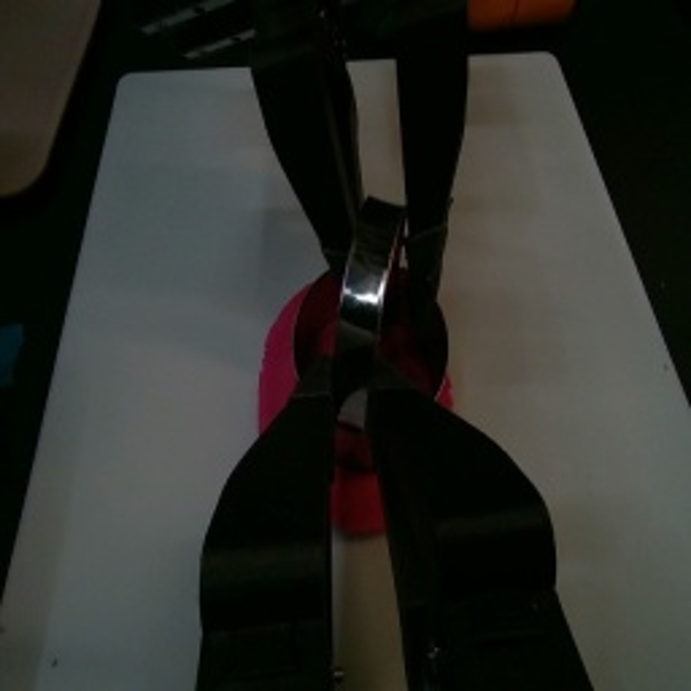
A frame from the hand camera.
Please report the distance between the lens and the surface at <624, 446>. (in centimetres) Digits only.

16.7

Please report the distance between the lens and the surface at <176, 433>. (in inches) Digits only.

6.6

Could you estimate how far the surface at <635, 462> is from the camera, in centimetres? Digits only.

16.6

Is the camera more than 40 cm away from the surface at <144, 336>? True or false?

false

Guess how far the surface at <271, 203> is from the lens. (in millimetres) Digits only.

203

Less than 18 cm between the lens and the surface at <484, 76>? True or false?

false

